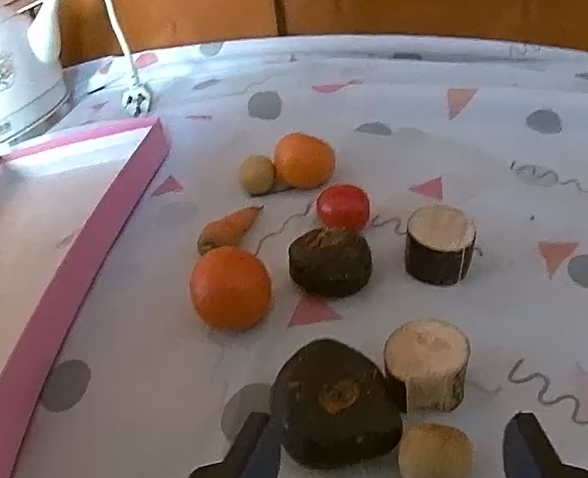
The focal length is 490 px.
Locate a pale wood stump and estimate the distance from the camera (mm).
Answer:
[430,365], 169 mm

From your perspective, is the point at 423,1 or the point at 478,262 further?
the point at 423,1

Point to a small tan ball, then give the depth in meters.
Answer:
(435, 456), 0.142 meters

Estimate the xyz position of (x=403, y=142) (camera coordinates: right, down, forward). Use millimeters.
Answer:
(79, -72, 349)

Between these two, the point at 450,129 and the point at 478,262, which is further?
the point at 450,129

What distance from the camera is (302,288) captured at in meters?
0.244

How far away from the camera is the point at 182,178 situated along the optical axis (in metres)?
0.350

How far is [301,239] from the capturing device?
244 mm

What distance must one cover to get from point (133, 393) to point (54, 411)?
0.144 feet

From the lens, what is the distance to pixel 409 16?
47.6cm

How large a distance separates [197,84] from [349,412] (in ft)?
1.448

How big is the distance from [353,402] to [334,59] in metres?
0.398

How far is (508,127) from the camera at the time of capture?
1.143 feet

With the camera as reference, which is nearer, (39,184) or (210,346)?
(210,346)

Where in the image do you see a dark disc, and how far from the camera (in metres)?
(329, 259), 0.229 metres

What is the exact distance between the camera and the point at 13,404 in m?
0.185

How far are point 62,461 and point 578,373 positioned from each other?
0.228 m

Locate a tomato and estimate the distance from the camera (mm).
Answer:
(344,206), 267 mm

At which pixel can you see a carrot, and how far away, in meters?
(230,229), 0.271 meters

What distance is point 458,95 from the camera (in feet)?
1.169

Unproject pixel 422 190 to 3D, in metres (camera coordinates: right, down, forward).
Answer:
(0.081, -0.031, 0.300)

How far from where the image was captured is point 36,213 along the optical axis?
0.350m

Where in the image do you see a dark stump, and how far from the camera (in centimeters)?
(442, 244), 22.2 centimeters
